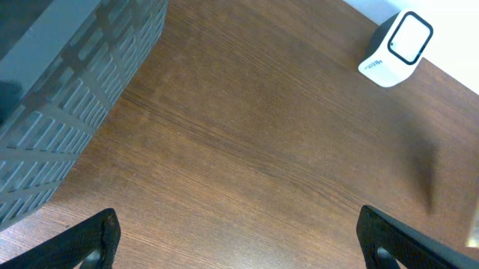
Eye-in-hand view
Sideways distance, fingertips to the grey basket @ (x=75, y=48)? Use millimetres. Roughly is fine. Left by 107 millimetres.
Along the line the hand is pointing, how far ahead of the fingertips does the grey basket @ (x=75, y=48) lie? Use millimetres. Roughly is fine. Approximately 95 millimetres.
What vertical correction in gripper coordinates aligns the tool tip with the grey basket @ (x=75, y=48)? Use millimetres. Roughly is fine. Up by 54 millimetres.
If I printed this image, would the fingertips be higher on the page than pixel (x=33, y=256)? Yes.
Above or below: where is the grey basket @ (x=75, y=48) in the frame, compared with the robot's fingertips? Above.
